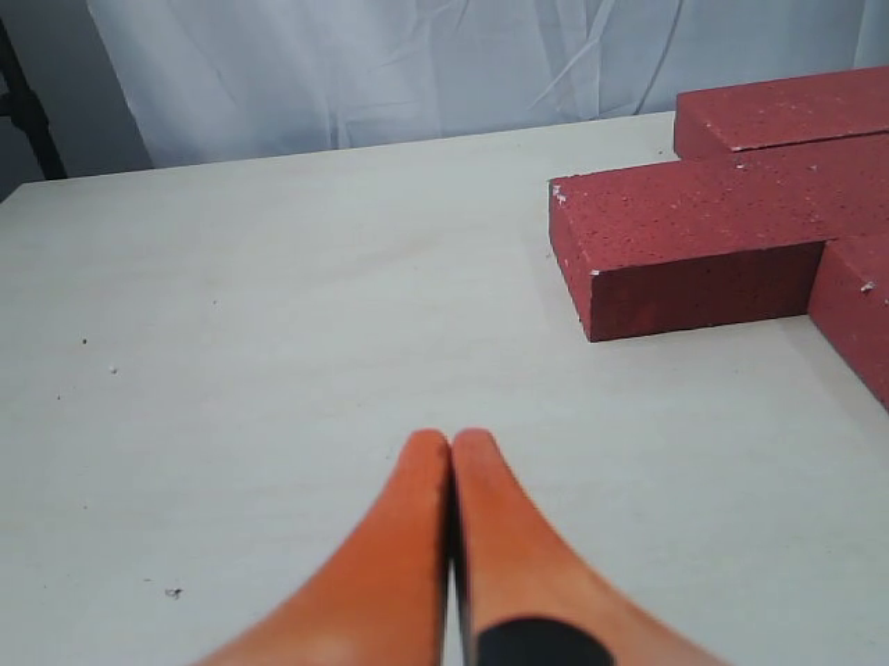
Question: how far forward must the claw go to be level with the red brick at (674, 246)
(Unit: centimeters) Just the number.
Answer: 27.4

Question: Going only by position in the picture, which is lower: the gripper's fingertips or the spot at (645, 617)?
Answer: the spot at (645, 617)

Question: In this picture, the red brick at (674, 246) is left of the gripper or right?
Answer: right

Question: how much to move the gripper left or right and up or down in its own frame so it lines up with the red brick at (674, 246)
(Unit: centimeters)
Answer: right: 13.0 / down: 3.5

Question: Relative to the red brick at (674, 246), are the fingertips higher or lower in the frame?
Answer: lower

